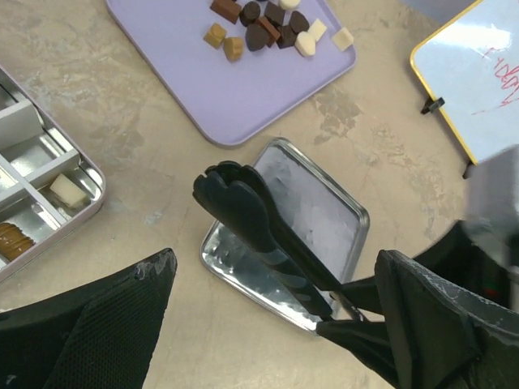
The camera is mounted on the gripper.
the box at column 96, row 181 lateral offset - 6.6in left.
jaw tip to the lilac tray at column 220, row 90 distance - 12.7in.
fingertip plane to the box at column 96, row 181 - 5.1in.
